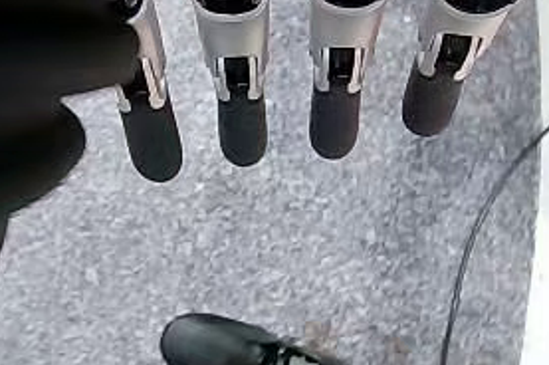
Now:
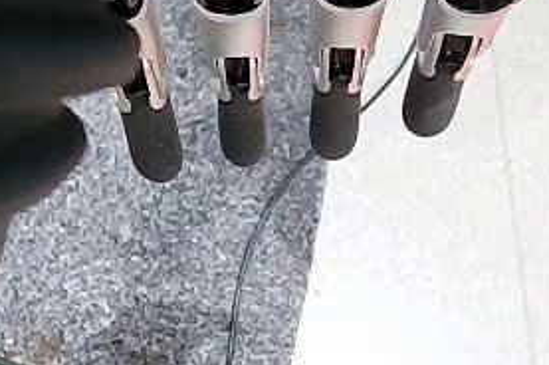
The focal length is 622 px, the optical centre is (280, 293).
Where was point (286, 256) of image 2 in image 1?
[510, 247]
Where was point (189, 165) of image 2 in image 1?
[418, 175]
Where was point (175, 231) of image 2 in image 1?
[411, 232]
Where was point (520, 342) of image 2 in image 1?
out of view
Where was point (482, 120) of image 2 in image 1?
out of view
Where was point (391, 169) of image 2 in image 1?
out of view
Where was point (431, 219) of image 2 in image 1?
out of view
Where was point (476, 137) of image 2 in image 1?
out of view
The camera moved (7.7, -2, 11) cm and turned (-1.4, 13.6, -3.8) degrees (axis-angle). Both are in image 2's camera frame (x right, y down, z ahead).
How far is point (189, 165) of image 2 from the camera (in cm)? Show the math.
Match in image 1: (418, 175)
Lens distortion: small
With the camera's turn undone = (418, 175) rotated by (1.4, -13.6, 3.8) degrees = (276, 167)
Parallax in x = 276 − 189 = 87 px
Pixels from centre = 276 − 280 = -4 px
Depth = (focal length × move right − pixels from centre × move ahead) ÷ parallax = (622 × 7.7 − (-4) × 11) ÷ 87 = (4789.4 − (-44)) ÷ 87 = 4833.4 ÷ 87 = 55.6 cm
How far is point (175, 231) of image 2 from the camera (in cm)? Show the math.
Match in image 1: (411, 232)
Lens distortion: small
With the camera's turn undone = (411, 232) rotated by (1.4, -13.6, 3.8) degrees = (266, 222)
Parallax in x = 266 − 175 = 91 px
Pixels from centre = 266 − 280 = -14 px
Depth = (focal length × move right − pixels from centre × move ahead) ÷ parallax = (622 × 7.7 − (-14) × 11) ÷ 91 = (4789.4 − (-154)) ÷ 91 = 4943.4 ÷ 91 = 54.3 cm
